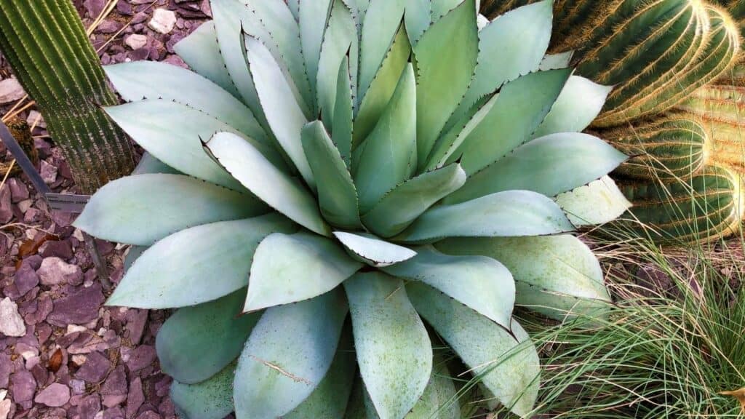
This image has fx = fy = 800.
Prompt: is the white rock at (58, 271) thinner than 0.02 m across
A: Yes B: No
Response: B

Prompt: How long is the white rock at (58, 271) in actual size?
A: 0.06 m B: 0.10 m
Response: A

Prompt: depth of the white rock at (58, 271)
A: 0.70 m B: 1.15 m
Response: B

